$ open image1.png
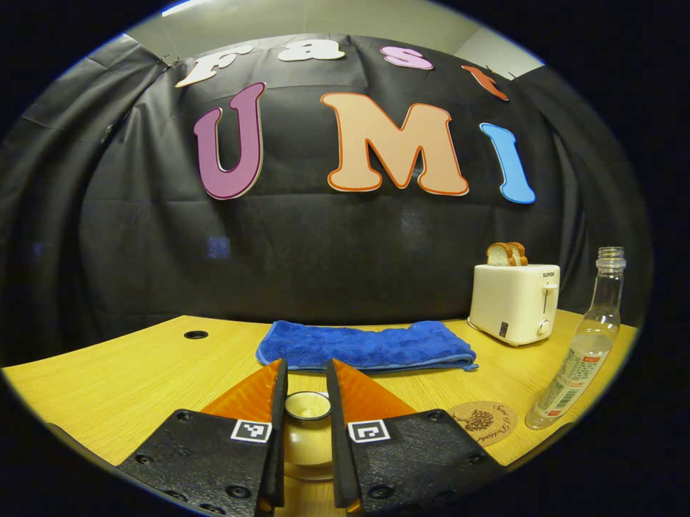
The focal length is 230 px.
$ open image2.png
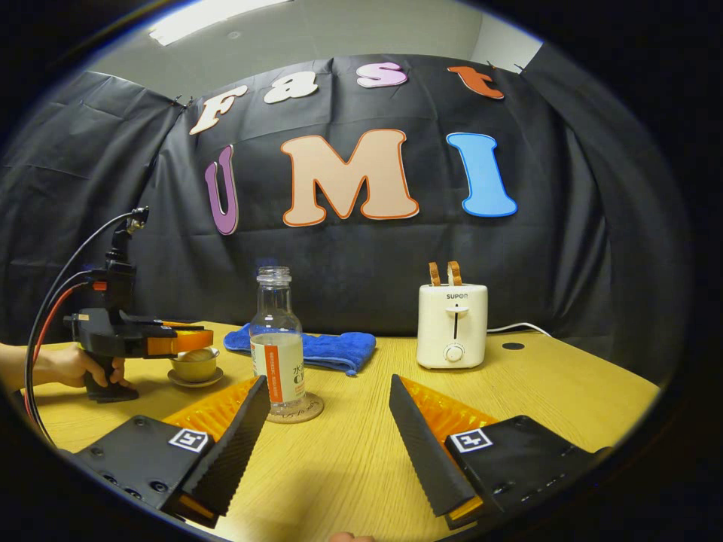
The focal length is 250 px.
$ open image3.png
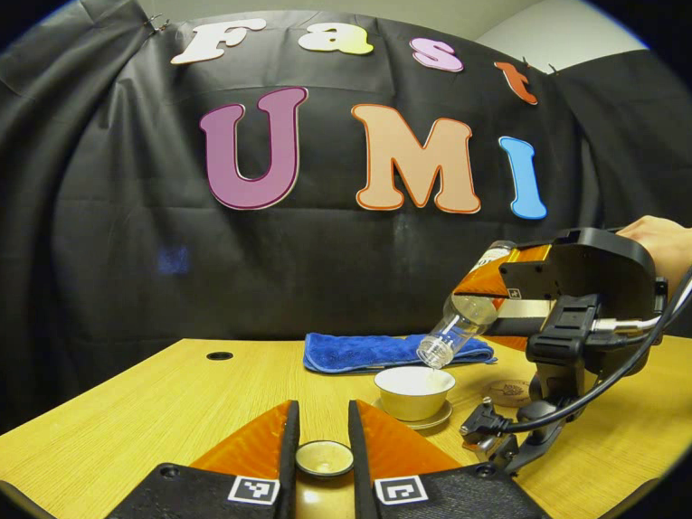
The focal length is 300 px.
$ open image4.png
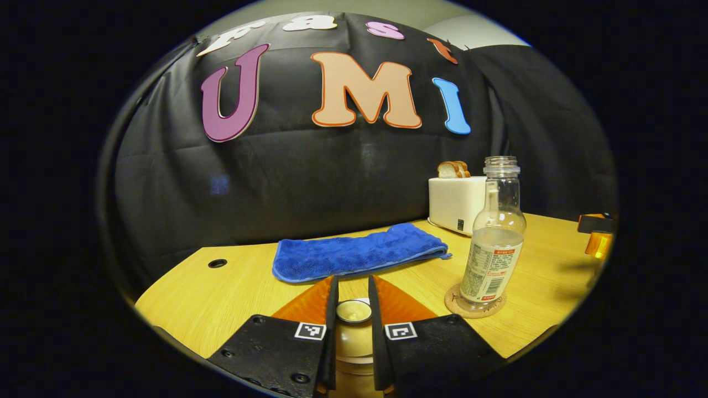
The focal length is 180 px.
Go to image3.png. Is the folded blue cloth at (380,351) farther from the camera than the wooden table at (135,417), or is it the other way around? Probably the folded blue cloth.
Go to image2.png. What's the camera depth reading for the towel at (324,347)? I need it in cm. 45.1 cm or so.
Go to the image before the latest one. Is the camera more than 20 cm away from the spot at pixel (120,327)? Yep
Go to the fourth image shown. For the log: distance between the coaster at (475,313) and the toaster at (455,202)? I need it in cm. Approximately 32.4 cm.
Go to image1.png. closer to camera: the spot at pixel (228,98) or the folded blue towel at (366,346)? That's the folded blue towel at (366,346).
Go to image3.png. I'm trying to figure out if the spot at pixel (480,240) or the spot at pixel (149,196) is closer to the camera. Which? It looks like the spot at pixel (149,196) is nearer.
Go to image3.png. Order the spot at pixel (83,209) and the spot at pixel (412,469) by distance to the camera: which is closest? The spot at pixel (412,469) is the nearer one.
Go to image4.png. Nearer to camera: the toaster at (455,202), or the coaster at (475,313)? That would be the coaster.
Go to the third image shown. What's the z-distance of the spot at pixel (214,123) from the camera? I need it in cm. About 56.4 cm from the camera.
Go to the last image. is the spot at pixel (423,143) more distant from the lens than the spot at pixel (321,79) Yep
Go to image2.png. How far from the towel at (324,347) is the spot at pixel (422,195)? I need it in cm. It's about 46.9 cm.
